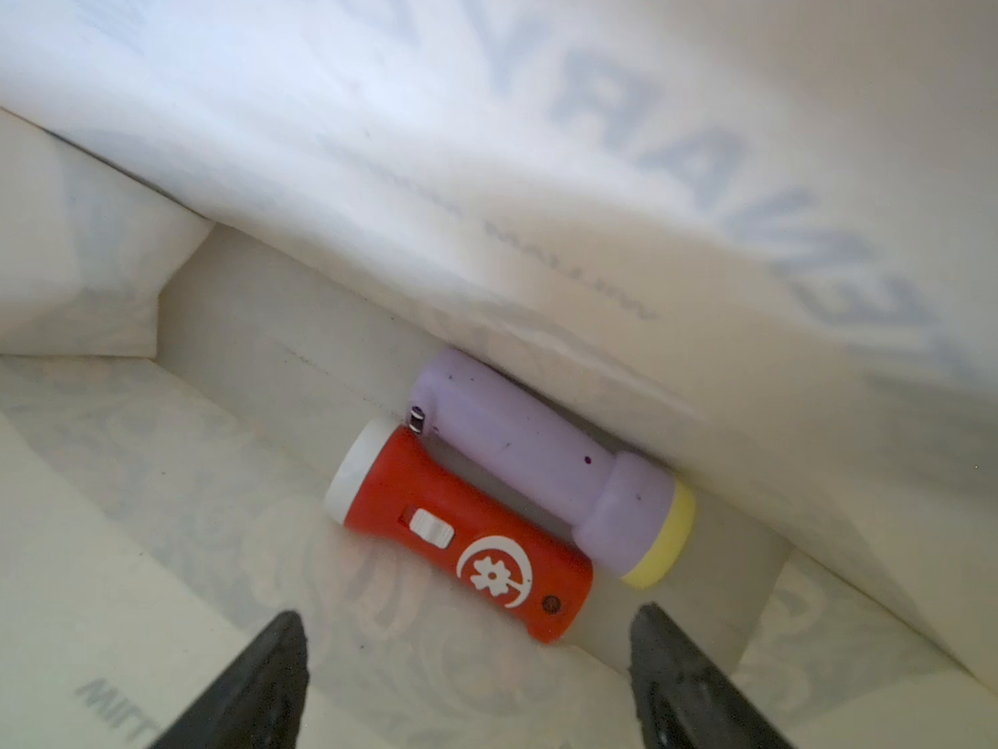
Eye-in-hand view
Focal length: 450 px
Prompt: Relative to the yellow-ringed lilac flashlight seen at (551, 467), is the gripper on the right or the left in this photo?
Response: Left.

Prompt: Suppose the gripper extends 1 in forward. Do the fingertips end up beyond the point level with the yellow-ringed lilac flashlight seen at (551, 467)? Yes or no?
Response: No.

Prompt: Does forward motion of 6 in put the gripper's fingertips on the near side of the point level with the white-headed red flashlight seen at (455, 541)? Yes or no?
Response: No.

